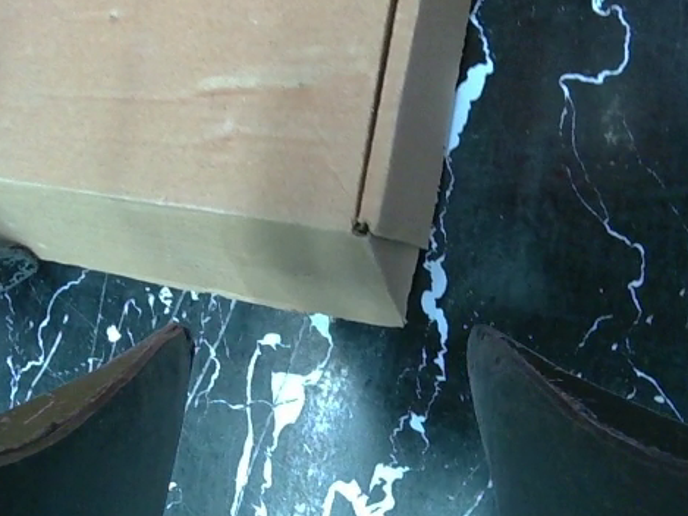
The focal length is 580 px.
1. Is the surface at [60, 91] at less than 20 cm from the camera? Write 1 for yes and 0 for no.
1
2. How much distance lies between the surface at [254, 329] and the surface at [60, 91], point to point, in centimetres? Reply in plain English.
Between the surface at [254, 329] and the surface at [60, 91], the distance is 10 cm.
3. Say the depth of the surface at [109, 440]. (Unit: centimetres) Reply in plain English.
The surface at [109, 440] has a depth from the camera of 9 cm.
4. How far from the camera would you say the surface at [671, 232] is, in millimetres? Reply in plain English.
Along the camera's viewing axis, the surface at [671, 232] is 154 mm out.
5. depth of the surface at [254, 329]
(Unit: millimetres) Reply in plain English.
From the viewpoint of this photo, the surface at [254, 329] is 201 mm away.
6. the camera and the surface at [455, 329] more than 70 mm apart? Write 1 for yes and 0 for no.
1
